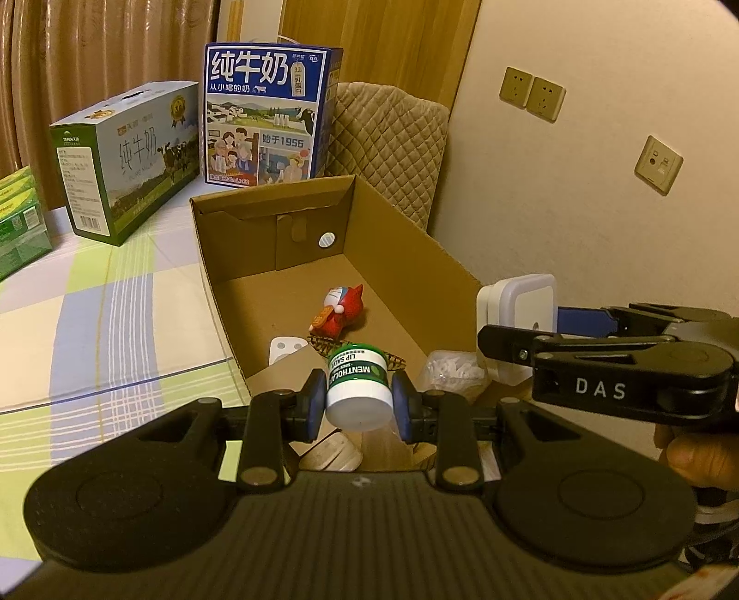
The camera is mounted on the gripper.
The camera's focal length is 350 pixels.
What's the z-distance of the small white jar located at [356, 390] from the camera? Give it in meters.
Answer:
0.135m
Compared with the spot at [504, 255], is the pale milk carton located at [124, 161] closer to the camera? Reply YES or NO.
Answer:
YES
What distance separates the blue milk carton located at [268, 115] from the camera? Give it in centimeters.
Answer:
50.6cm
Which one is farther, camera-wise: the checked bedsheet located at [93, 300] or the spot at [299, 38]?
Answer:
The spot at [299, 38]
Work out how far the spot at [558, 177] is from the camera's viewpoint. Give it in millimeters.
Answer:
637mm
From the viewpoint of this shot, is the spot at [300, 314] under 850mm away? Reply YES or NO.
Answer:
YES
